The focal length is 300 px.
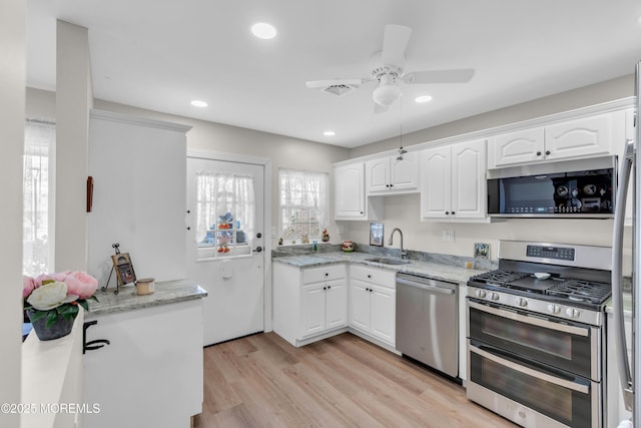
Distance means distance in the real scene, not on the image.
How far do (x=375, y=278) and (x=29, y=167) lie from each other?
3263mm

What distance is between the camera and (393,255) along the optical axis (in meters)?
3.92

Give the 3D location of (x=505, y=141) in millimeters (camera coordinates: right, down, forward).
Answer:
(1562, -610, 2553)

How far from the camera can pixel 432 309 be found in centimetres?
273

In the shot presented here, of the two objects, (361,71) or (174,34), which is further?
(361,71)

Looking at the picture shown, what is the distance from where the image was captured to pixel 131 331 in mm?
1797

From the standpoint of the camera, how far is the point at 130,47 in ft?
6.34

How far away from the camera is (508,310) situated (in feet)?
7.14

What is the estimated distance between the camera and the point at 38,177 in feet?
8.10

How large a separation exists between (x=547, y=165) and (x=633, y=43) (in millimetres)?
856

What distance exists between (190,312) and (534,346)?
233cm

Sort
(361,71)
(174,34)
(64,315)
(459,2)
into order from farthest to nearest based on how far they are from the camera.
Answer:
(361,71) > (174,34) > (459,2) > (64,315)

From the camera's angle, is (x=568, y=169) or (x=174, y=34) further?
(x=568, y=169)

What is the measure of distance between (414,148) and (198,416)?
3087mm

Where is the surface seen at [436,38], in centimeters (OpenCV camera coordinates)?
(69, -105, 181)

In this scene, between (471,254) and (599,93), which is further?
(471,254)

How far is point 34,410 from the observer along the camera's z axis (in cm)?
71

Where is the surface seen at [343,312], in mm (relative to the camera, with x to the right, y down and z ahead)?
(270, 1178, 3623)

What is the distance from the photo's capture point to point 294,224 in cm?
408

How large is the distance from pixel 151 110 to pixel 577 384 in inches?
161

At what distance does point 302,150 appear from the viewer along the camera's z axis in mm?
4160

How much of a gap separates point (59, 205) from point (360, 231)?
3.44m

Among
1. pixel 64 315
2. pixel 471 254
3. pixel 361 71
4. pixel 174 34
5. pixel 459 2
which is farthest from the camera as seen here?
pixel 471 254
